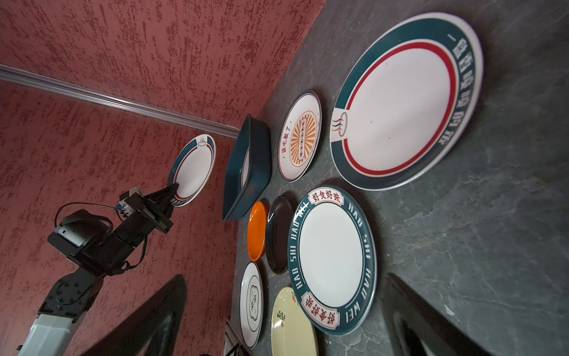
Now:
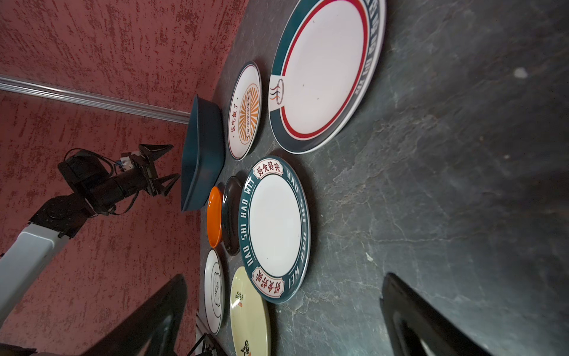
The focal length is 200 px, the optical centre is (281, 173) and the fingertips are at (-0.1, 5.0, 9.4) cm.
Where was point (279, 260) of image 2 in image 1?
[334, 290]
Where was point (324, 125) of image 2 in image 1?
[396, 165]
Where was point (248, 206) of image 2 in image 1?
[299, 228]
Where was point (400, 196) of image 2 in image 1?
[493, 255]
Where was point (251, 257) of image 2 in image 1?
[300, 280]
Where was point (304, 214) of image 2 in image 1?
[368, 250]
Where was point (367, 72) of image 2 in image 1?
[458, 125]
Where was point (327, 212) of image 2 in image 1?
[395, 253]
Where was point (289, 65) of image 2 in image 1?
[355, 100]
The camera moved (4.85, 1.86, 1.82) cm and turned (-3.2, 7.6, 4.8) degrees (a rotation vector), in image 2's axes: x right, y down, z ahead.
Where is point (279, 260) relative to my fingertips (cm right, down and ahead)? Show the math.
In image 1: (334, 290)
Lens distortion: small
With the camera's turn undone = (334, 290) rotated by (3.2, -7.6, -4.8) degrees = (314, 269)
Shift in x = 314 − 279 = 35 px
Pixels from centre = 314 − 281 = 33 px
Depth = (focal length × move right − pixels from centre × move ahead) ÷ shift = (200 × 4.85 − 33 × 1.82) ÷ 35 = (970 − 60.06) ÷ 35 = 909.94 ÷ 35 = 26.0 cm
Right of the camera ≈ -0.2 cm
Down from the camera ≈ 10.6 cm
Offset = (right, down, depth) − fingertips = (-0.2, 10.6, 26.0) − (-0.1, 5.0, 9.4) = (-0.1, 5.6, 16.6) cm
Between the fingers? no
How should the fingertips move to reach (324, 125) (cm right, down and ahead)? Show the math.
In image 1: (396, 165)
Lens distortion: small
With the camera's turn undone = (396, 165) rotated by (3.2, -7.6, -4.8) degrees = (362, 147)
Shift in x = 362 − 324 = 38 px
Pixels from centre = 362 − 281 = 81 px
Depth = (focal length × move right − pixels from centre × move ahead) ÷ shift = (200 × 4.85 − 81 × 1.82) ÷ 38 = (970 − 147.42) ÷ 38 = 822.58 ÷ 38 = 21.6 cm
Right of the camera ≈ 4.7 cm
Down from the camera ≈ -4.9 cm
Offset = (right, down, depth) − fingertips = (4.7, -4.9, 21.6) − (-0.1, 5.0, 9.4) = (4.8, -9.9, 12.2) cm
Between the fingers? no
